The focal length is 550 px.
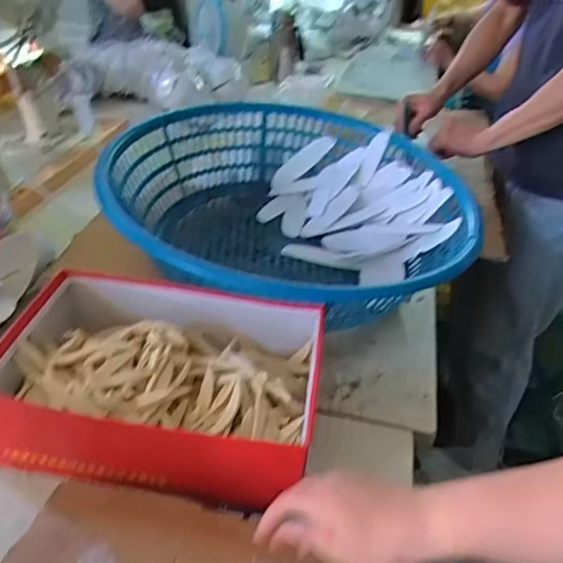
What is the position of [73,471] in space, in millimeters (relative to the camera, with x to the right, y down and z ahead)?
(-208, 190, 554)

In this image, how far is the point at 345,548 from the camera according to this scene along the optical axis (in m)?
0.387

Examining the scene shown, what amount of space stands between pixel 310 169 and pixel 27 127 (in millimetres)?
736

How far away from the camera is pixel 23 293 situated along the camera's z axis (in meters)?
0.800

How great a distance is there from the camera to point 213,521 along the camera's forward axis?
49.9 centimetres

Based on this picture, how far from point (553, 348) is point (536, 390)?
414 millimetres

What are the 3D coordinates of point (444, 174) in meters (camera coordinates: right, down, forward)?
(0.259, -0.169, 0.880)

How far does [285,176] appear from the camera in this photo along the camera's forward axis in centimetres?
101.5

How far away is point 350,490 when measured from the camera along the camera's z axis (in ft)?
1.313

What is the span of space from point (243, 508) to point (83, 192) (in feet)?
2.357

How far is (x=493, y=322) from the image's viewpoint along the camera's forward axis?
1.217 meters

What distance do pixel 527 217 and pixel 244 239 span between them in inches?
24.19

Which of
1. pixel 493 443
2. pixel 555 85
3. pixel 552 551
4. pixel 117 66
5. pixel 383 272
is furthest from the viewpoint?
pixel 117 66

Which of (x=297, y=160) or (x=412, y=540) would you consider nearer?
(x=412, y=540)

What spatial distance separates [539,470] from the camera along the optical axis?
0.399 m

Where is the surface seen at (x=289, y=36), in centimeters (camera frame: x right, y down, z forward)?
(2.5, -73.7, 166.6)

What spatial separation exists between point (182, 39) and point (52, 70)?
0.607 metres

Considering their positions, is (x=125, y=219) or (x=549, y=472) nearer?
(x=549, y=472)

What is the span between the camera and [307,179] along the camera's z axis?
1003mm

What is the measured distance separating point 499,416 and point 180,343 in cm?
99.5

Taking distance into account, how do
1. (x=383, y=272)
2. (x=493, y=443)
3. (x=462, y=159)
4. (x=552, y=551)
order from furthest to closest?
(x=493, y=443)
(x=462, y=159)
(x=383, y=272)
(x=552, y=551)

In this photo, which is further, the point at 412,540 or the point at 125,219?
the point at 125,219

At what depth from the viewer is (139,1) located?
1.915m
